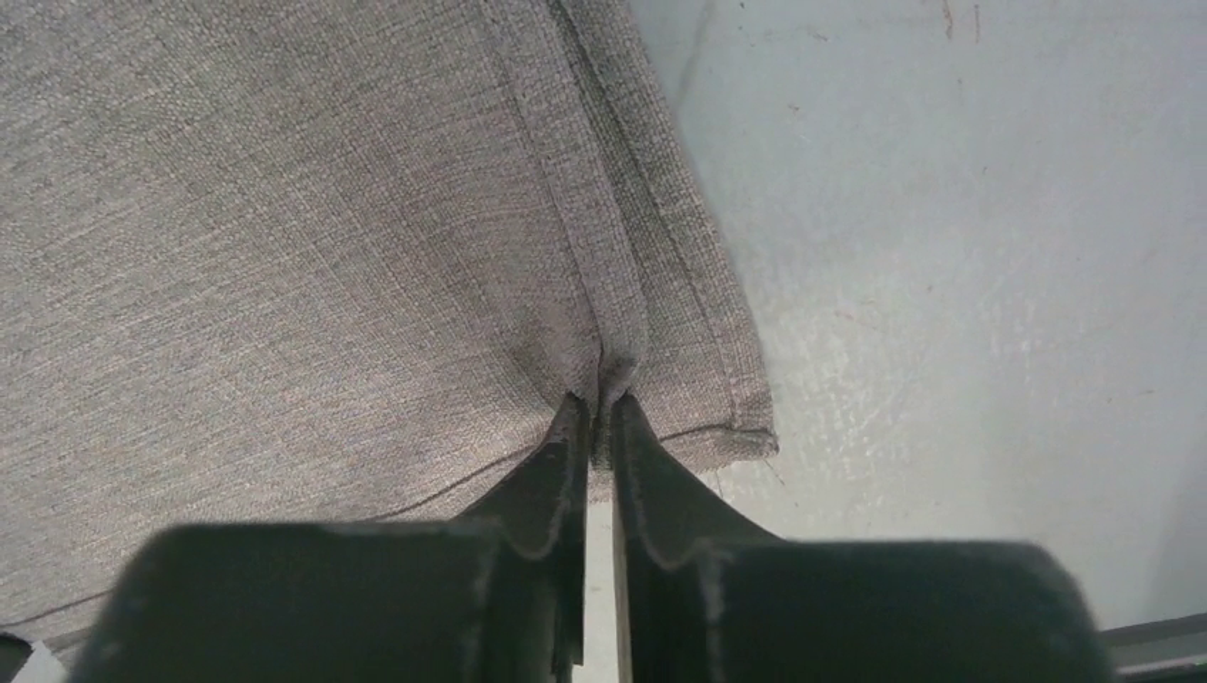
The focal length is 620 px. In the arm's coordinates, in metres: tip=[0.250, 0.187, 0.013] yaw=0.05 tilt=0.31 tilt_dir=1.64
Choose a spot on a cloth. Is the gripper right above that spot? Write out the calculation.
Cloth: pixel (362, 241)
Spot straight below the gripper: (602, 404)
Error right in the image ≈ -0.049 m
Error up in the image ≈ 0.045 m
Image right, in the arm's axes = (cos(yaw), sin(yaw)) = (cos(0.05), sin(0.05)) = (0.999, 0.050)
Image up, in the arm's axes = (-sin(yaw), cos(yaw)) = (-0.050, 0.999)
Move = error right × image right + error up × image up = -0.049 × (0.999, 0.050) + 0.045 × (-0.050, 0.999) = (-0.051, 0.043) m
New position = tip + move = (0.250, 0.187) + (-0.051, 0.043) = (0.199, 0.230) m
Length of the move = √((-0.051)² + 0.043²) = 0.067 m
Lined up (within 0.02 m)? 0.067 ≥ 0.02, so no
